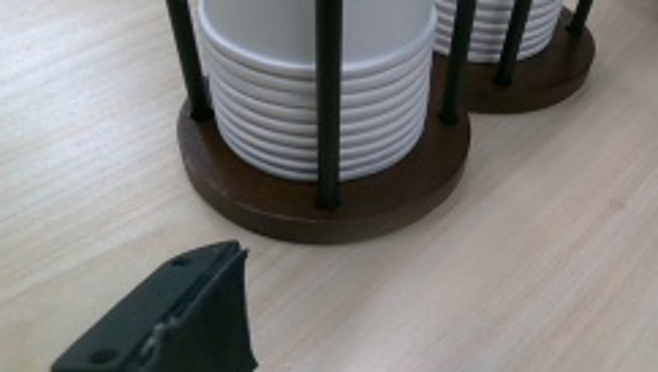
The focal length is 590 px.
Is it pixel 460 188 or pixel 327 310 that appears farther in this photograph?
pixel 460 188

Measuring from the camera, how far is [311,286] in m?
0.183

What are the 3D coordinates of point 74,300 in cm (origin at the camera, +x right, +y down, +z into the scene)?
(-7.3, 3.4, 18.1)

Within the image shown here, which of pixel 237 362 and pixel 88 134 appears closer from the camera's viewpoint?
pixel 237 362

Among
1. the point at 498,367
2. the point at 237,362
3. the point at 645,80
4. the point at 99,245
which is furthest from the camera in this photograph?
the point at 645,80

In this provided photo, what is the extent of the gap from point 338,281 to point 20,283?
0.093 m

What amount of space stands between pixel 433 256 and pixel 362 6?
81 millimetres

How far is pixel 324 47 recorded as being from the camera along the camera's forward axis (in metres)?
0.151

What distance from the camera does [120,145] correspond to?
0.232m

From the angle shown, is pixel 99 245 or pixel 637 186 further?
pixel 637 186

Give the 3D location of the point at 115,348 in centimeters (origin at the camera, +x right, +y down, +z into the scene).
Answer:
(-2.4, 1.8, 6.9)

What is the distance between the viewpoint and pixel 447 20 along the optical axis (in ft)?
0.812

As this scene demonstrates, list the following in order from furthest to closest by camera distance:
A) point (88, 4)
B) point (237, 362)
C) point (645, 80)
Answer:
point (88, 4)
point (645, 80)
point (237, 362)

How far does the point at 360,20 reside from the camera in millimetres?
165

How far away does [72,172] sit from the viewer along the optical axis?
0.726ft

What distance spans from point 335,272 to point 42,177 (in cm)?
10.9

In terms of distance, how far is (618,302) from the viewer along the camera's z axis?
6.96 inches

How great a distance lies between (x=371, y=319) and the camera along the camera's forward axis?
0.174m

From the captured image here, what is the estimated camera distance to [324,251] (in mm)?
194

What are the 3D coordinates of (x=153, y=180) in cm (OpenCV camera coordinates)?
(-6.0, -0.1, 21.8)

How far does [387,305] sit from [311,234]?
3.4 cm

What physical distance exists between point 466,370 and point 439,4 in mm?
153

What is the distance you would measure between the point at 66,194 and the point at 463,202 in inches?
5.36
